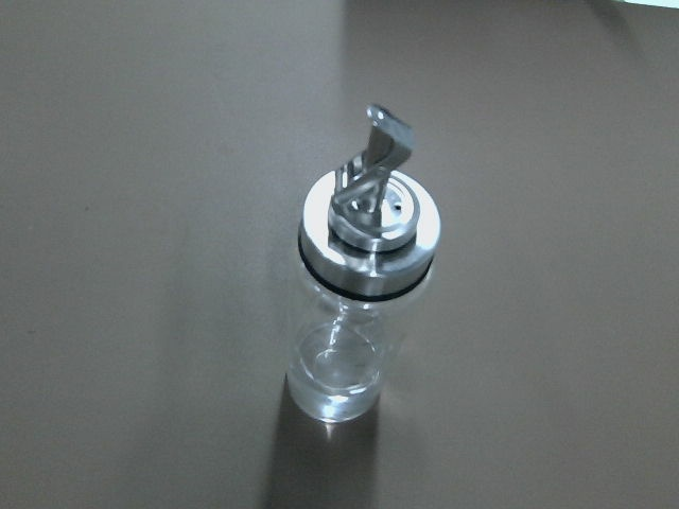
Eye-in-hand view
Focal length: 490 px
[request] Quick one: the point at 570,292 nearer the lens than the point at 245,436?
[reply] No
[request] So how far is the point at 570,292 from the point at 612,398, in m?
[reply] 0.079 metres
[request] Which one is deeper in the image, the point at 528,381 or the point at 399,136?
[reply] The point at 528,381
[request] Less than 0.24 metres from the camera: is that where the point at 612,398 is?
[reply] No
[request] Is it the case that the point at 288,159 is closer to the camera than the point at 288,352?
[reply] No
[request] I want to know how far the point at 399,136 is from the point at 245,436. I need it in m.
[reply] 0.212 metres
